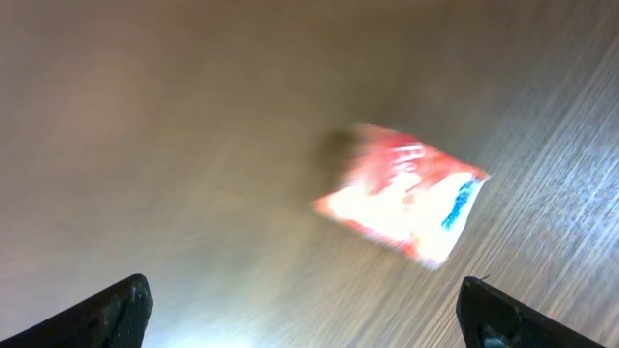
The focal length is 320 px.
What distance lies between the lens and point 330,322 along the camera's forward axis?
0.205 metres

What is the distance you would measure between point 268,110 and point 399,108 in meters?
0.088

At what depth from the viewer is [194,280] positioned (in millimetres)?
217

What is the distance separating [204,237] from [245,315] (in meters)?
0.059

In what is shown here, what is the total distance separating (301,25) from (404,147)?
0.384 feet

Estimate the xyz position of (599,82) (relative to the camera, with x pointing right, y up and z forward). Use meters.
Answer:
(0.179, 0.057, 0.198)

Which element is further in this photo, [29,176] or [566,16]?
[29,176]

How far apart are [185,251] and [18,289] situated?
5.30 inches

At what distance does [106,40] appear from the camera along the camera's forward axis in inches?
9.36

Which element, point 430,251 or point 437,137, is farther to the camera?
point 437,137

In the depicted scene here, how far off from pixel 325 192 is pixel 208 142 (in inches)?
3.52

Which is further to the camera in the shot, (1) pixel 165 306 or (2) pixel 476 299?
(1) pixel 165 306

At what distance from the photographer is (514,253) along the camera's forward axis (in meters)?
0.196

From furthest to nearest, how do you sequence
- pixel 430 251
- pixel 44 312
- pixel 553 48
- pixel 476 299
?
pixel 44 312, pixel 553 48, pixel 430 251, pixel 476 299

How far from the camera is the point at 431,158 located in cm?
17.2

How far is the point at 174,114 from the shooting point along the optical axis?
0.746ft

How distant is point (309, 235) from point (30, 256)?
0.209m

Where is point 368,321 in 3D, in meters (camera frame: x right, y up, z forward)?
(0.037, -0.094, 0.202)

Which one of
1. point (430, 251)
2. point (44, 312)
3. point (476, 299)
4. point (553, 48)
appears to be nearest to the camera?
point (476, 299)

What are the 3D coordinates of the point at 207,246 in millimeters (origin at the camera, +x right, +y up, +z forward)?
(-70, -50, 218)

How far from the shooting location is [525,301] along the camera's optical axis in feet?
0.635

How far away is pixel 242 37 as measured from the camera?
0.226 metres

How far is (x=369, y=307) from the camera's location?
20.3 cm
